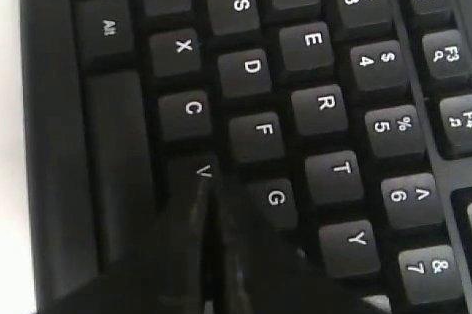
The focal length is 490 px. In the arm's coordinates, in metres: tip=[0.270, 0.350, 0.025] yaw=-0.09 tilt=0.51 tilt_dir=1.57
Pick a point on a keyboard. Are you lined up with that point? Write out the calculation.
Keyboard: at (292, 35)
Going straight down, the gripper lands at: (211, 228)
Offset right in the image: about 0.024 m
Offset up in the image: about 0.056 m
Image right, in the arm's axes = (cos(yaw), sin(yaw)) = (cos(-0.09), sin(-0.09)) = (0.996, -0.090)
Image up, in the arm's axes = (-sin(yaw), cos(yaw)) = (0.090, 0.996)
Move = offset right * image right + offset up * image up = 0.024 * (0.996, -0.090) + 0.056 * (0.090, 0.996) = (0.029, 0.054) m
Target = tip + move = (0.270, 0.350) + (0.029, 0.054) = (0.299, 0.404) m
Length of the move = sqrt(0.029^2 + 0.054^2) = 0.061 m
Lined up (within 0.02 m)? 0.061 >= 0.02, so no
